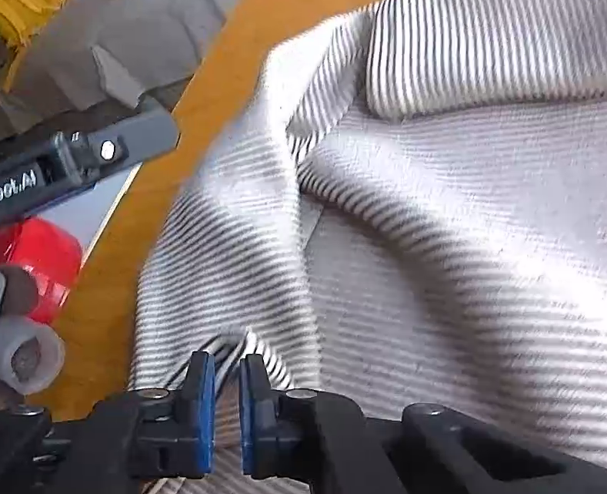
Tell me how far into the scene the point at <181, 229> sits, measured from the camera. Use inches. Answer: 10.9
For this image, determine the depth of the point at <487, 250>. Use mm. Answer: 196
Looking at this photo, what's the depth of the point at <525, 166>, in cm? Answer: 21.1
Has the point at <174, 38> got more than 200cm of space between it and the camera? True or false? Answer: False
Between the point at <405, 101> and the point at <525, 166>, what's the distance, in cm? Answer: 7.3
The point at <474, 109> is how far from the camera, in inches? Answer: 9.6
